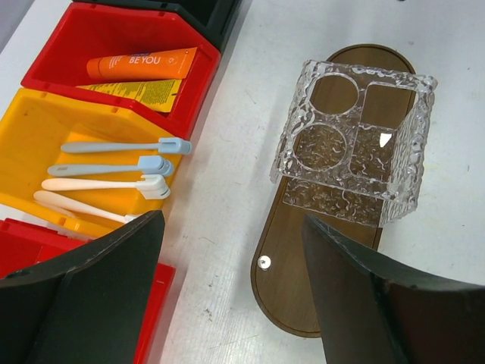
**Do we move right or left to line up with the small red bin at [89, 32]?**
left

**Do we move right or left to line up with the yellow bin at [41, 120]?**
left

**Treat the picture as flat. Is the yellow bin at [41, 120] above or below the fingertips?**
above

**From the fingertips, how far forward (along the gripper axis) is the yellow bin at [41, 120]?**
approximately 18.4 centimetres

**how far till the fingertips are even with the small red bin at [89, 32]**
approximately 29.2 centimetres

